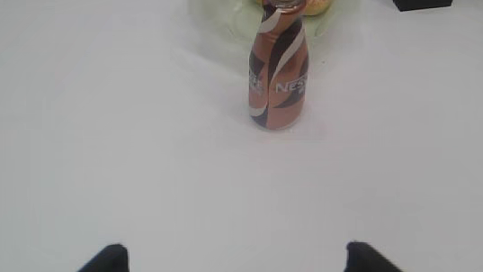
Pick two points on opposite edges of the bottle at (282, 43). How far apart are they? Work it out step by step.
Actual size ≈ 4.9 cm
Endpoints: (253, 42), (307, 44)
Size in pixels = √((307 - 253)² + (44 - 42)²) = 54 px
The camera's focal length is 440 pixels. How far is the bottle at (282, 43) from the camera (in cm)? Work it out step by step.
Depth = focal length · actual size / size in pixels = 440 · 4.9 / 54 = 39.9 cm
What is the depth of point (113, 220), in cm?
40.0
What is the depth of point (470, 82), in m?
0.502
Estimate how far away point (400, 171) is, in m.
0.428
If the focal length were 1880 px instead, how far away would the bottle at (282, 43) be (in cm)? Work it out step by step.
Depth = focal length · actual size / size in pixels = 1880 · 4.9 / 54 = 170.6 cm
